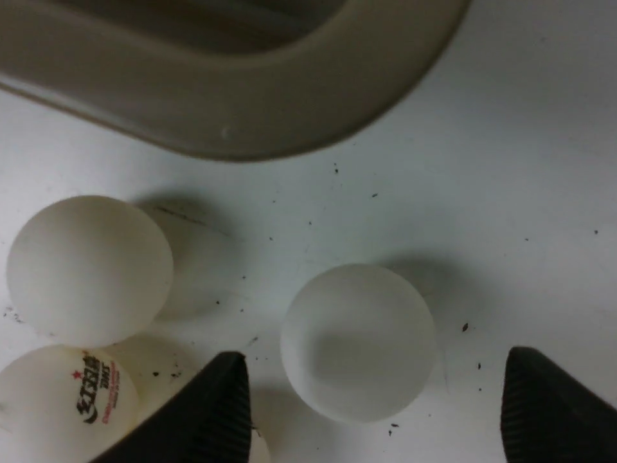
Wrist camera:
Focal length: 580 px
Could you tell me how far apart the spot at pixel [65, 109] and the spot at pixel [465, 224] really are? 11.3 centimetres
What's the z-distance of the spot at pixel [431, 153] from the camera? 16.5 centimetres
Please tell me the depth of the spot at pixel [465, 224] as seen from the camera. 16.5 centimetres
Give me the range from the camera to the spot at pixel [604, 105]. 15.7 centimetres
